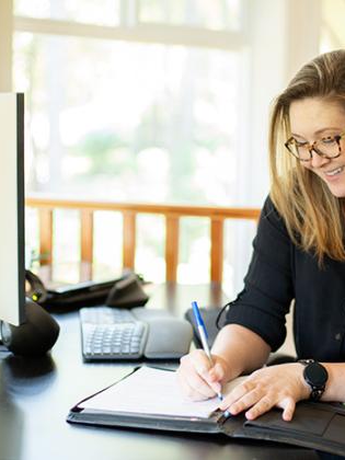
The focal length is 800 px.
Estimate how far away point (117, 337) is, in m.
1.479
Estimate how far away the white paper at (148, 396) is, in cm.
116.1
